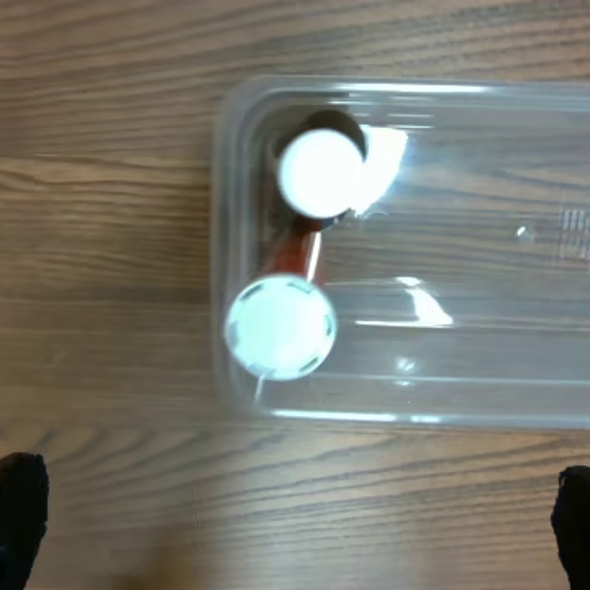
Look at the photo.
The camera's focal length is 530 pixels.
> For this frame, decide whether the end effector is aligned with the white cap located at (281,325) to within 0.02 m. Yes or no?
yes
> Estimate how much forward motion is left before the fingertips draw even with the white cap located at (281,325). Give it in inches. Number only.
3
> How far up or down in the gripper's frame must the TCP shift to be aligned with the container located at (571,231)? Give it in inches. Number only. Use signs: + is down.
1
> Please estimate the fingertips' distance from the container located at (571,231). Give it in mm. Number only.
264
